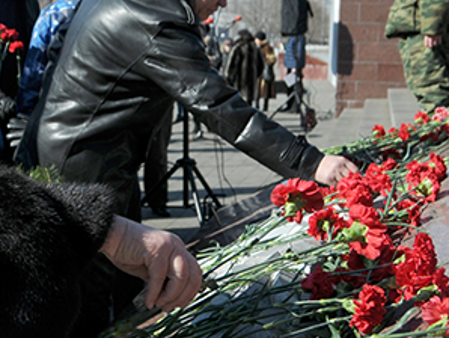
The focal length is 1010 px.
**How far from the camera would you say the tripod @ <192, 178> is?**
4.29 m

